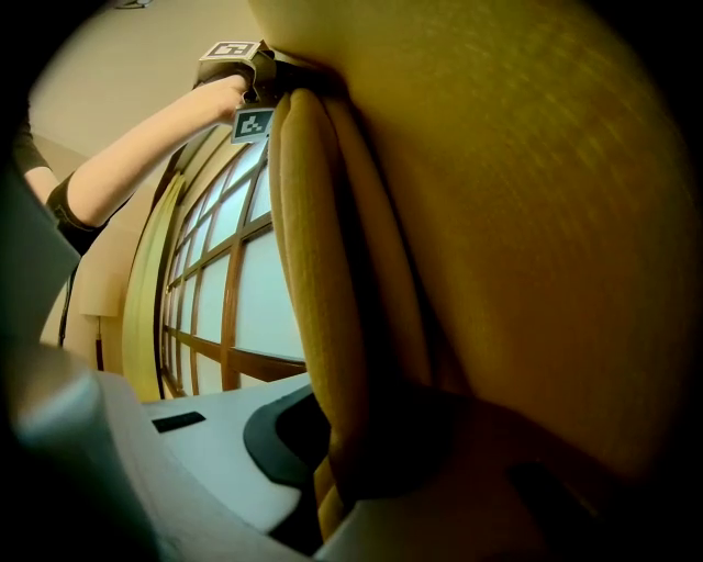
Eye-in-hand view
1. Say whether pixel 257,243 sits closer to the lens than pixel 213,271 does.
yes
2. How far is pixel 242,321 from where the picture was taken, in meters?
around 0.275m
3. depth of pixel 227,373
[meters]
around 0.266m
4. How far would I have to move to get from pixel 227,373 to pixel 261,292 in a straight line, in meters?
around 0.198m
